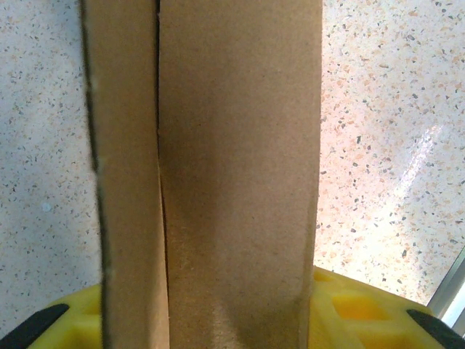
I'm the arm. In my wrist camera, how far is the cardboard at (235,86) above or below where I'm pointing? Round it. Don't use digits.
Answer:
up by six centimetres
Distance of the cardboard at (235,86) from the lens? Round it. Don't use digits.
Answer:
six centimetres
